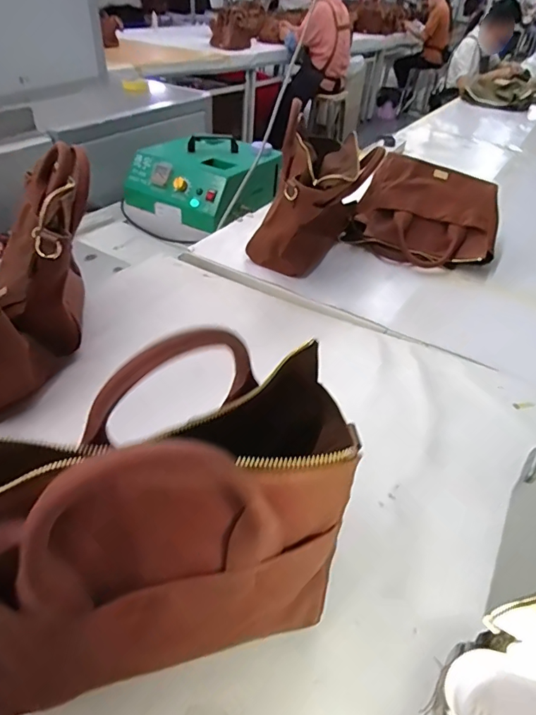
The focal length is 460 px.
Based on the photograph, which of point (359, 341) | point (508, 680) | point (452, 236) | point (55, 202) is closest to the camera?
point (508, 680)

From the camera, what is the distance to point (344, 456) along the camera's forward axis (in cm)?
24.8

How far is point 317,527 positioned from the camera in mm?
278

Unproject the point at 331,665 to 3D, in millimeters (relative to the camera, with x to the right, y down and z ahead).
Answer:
(50, 243, 361)

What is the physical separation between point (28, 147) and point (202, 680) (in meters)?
1.201

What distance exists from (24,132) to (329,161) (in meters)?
0.778

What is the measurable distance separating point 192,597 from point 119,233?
110.6cm

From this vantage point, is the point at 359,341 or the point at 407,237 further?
the point at 407,237

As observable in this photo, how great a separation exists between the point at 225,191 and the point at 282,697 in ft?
3.356

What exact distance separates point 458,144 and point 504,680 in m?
2.095

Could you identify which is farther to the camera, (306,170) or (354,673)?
(306,170)

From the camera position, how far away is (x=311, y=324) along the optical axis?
69.0 centimetres

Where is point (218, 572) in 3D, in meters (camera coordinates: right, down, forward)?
(-0.028, 0.124, 0.264)

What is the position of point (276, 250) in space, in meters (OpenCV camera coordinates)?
(0.015, -0.180, 0.772)

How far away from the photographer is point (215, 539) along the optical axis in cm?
25.7

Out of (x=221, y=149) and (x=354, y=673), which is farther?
(x=221, y=149)

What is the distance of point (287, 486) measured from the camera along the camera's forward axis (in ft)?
0.791

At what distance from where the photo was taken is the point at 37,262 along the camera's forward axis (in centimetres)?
49.8

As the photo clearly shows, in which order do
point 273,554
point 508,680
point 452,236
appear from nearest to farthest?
1. point 508,680
2. point 273,554
3. point 452,236

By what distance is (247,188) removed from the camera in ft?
4.062

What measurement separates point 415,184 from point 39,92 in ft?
4.373

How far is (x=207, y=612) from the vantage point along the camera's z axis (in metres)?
0.276

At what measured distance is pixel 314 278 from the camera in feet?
2.669
